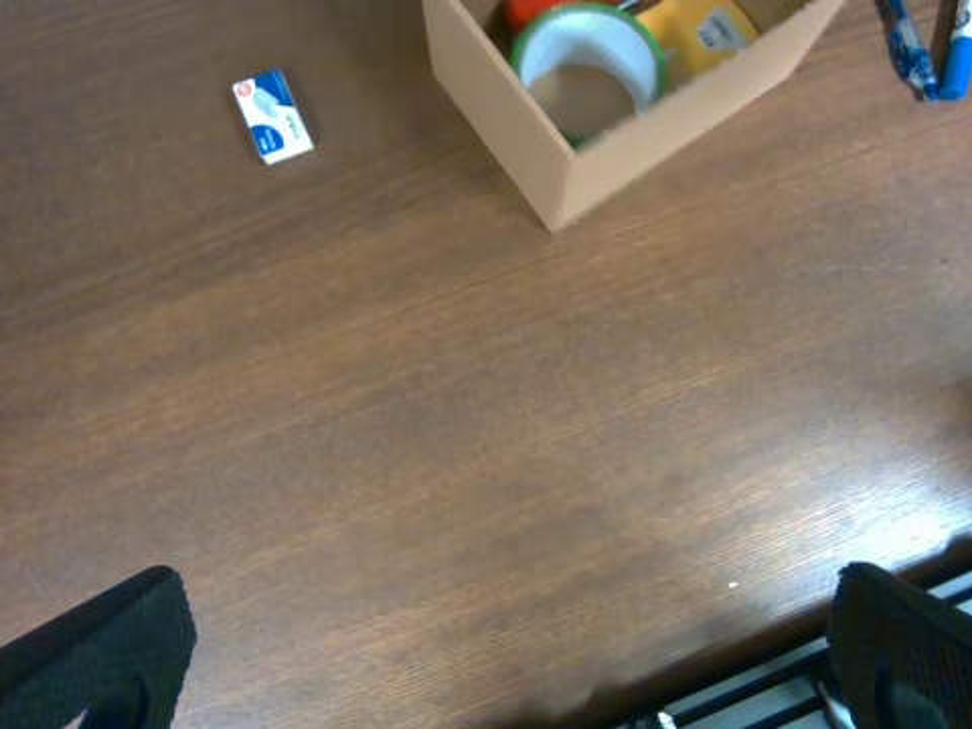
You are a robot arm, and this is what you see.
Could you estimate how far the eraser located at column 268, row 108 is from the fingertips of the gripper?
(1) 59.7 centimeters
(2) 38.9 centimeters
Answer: (2) 38.9 centimeters
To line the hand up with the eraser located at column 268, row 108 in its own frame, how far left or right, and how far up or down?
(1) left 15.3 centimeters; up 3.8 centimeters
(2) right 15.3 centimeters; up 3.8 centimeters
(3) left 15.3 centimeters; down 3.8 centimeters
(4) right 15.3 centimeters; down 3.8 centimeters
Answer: (1) left 15.3 centimeters; up 3.8 centimeters
